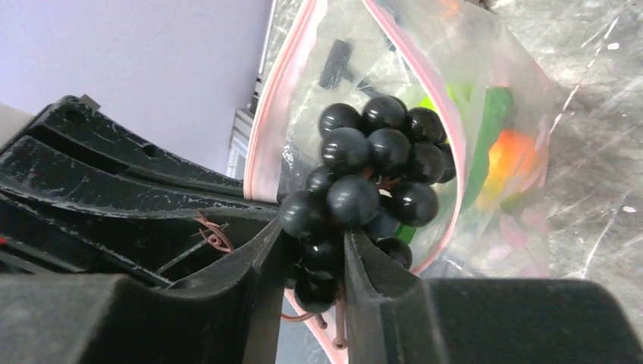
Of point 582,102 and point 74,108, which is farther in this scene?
point 582,102

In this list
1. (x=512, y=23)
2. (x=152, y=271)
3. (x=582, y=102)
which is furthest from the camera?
(x=512, y=23)

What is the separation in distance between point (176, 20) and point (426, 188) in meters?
0.597

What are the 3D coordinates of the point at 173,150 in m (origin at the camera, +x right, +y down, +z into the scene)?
(-0.320, -0.062, 0.681)

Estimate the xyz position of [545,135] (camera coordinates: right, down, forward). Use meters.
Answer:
(0.210, -0.044, 0.315)

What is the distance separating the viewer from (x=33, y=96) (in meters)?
0.488

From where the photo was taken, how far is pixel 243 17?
2.099 feet

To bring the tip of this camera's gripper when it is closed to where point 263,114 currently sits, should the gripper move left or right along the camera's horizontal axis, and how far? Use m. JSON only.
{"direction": "left", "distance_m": 0.021}

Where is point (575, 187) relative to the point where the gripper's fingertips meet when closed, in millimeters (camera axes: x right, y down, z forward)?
(242, -12, 161)

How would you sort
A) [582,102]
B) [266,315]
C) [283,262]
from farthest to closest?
[582,102] > [283,262] > [266,315]

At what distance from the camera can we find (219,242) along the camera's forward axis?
0.509ft

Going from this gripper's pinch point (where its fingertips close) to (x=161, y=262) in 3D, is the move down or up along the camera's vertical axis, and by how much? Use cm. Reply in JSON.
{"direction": "down", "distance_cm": 2.0}

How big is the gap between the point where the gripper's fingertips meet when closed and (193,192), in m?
0.057

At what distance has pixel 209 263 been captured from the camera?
165mm

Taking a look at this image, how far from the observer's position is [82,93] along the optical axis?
52.6 cm

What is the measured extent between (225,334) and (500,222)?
36.8 centimetres

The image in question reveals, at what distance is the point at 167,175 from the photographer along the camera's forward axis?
150 millimetres

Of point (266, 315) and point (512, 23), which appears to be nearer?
point (266, 315)

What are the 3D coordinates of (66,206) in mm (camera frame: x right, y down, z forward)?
(-99, 10, 124)

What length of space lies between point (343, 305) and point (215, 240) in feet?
0.217

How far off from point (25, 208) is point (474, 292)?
15.9 centimetres

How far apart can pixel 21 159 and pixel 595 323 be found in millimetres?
168

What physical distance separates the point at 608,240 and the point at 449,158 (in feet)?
0.845

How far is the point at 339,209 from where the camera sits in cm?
12.0

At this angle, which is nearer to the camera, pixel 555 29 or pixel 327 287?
pixel 327 287

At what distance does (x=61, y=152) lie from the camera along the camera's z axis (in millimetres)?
132

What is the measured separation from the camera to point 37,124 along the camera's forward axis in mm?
131
